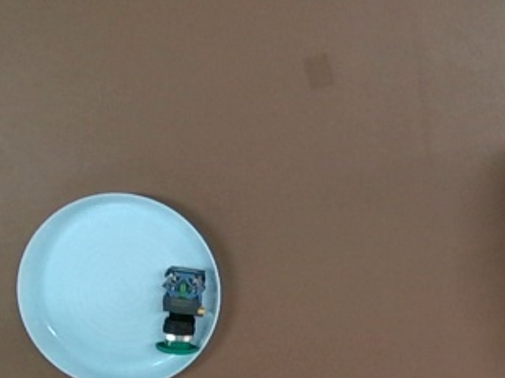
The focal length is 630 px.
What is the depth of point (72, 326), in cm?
59.7
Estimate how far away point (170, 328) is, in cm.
58.1
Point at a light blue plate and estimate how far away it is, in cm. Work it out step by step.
Pixel: (95, 263)
Edges: (18, 291), (219, 291)
Apparent span = 219 - 18 = 201 px
Actual span: about 18.3 cm
Depth = focal length * actual span / apparent span = 630 * 18.3 / 201 = 57.4 cm
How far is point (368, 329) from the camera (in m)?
0.621
